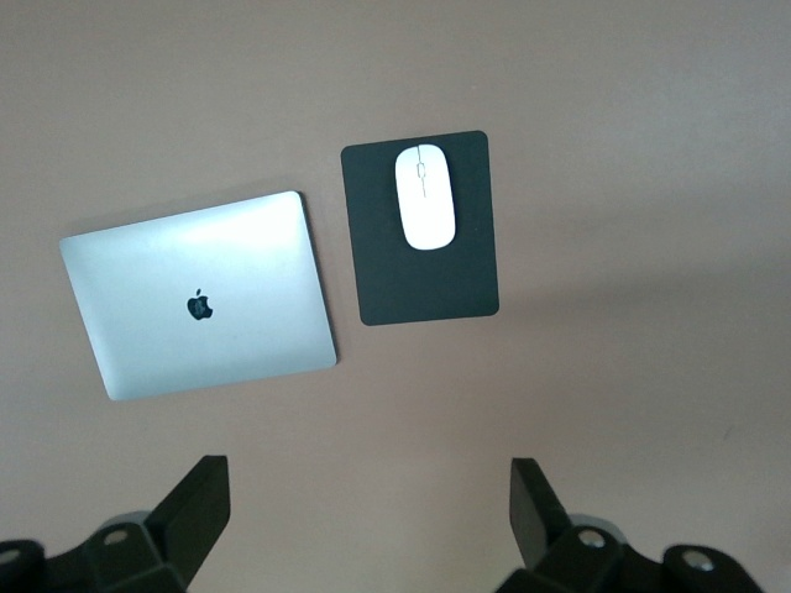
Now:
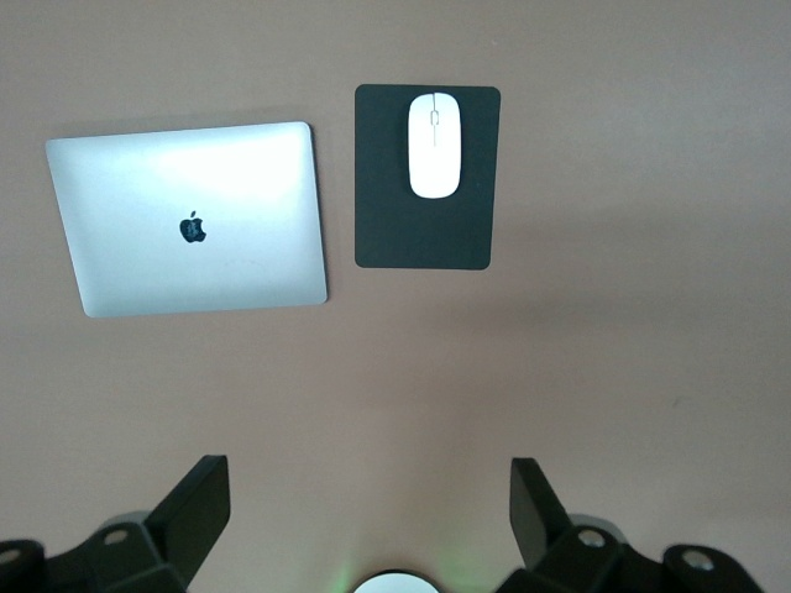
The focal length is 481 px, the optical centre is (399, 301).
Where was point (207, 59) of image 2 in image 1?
[196, 144]
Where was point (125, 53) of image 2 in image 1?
[122, 149]
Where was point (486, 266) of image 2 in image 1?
[495, 311]
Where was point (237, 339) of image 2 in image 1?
[255, 408]
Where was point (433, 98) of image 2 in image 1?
[418, 150]
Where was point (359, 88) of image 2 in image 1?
[344, 150]
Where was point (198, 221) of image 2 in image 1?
[204, 299]
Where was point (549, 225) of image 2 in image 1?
[557, 261]
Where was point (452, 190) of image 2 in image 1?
[450, 239]
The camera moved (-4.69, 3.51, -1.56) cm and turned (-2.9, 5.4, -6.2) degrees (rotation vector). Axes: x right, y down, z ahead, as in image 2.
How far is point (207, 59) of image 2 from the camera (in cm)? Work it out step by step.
Match in image 1: (196, 144)
Lens distortion: small
With the camera's turn undone = (196, 144) rotated by (2.9, -5.4, 6.2) degrees = (157, 84)
Disparity in x = 157 - 207 = -50 px
Pixels from centre = 157 - 399 = -242 px
Depth = (focal length × move right - pixels from centre × move ahead) / disparity = (481 × (-4.69) - (-242) × (-1.56)) / (-50) = (-2255.89 - 377.52) / (-50) = -2633.41 / (-50) = 52.7 cm
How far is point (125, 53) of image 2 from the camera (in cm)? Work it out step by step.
Match in image 1: (122, 149)
Lens distortion: small
With the camera's turn undone = (122, 149) rotated by (2.9, -5.4, 6.2) degrees = (73, 77)
Disparity in x = 73 - 125 = -52 px
Pixels from centre = 73 - 399 = -326 px
Depth = (focal length × move right - pixels from centre × move ahead) / disparity = (481 × (-4.69) - (-326) × (-1.56)) / (-52) = (-2255.89 - 508.56) / (-52) = -2764.45 / (-52) = 53.2 cm
